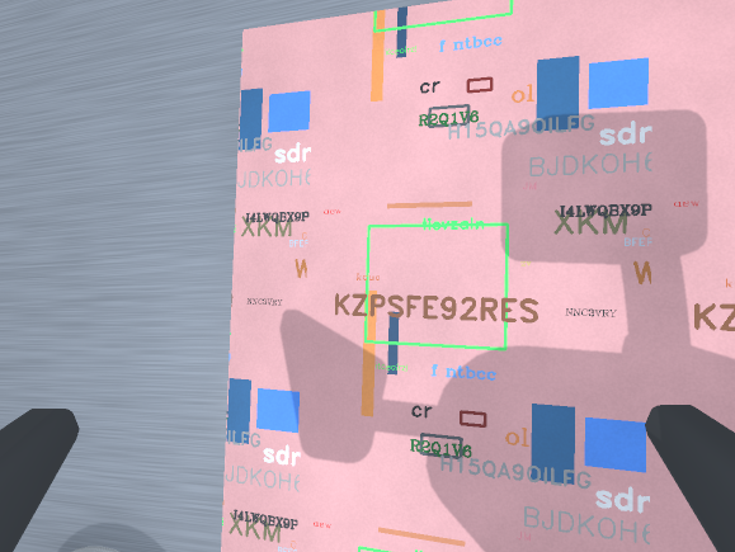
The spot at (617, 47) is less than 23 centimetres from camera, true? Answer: Yes.
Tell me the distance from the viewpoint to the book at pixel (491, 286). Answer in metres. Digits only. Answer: 0.141
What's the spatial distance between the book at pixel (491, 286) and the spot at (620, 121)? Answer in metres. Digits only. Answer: 0.060
